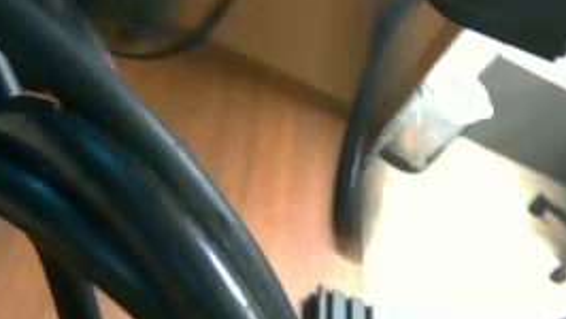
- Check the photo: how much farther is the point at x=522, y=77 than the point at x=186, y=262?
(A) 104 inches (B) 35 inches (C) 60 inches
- A
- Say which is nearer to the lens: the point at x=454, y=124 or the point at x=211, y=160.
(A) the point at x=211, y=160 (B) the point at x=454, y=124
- A
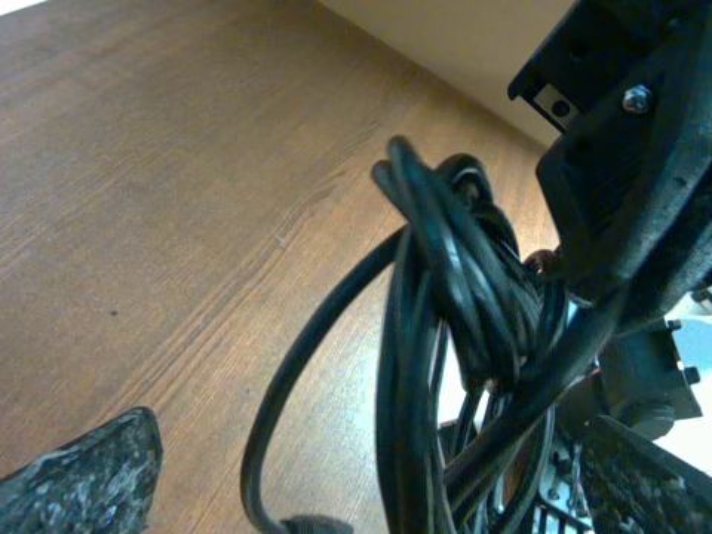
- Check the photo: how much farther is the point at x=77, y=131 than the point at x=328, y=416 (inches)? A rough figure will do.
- 3 inches
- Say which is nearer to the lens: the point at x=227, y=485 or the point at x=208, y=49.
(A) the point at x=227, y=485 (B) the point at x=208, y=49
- A
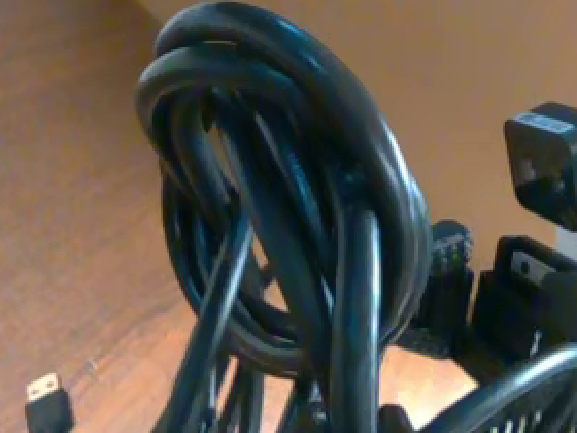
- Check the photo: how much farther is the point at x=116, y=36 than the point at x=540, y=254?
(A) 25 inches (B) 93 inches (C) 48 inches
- A
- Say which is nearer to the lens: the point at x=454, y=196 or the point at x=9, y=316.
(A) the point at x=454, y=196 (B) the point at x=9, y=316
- B
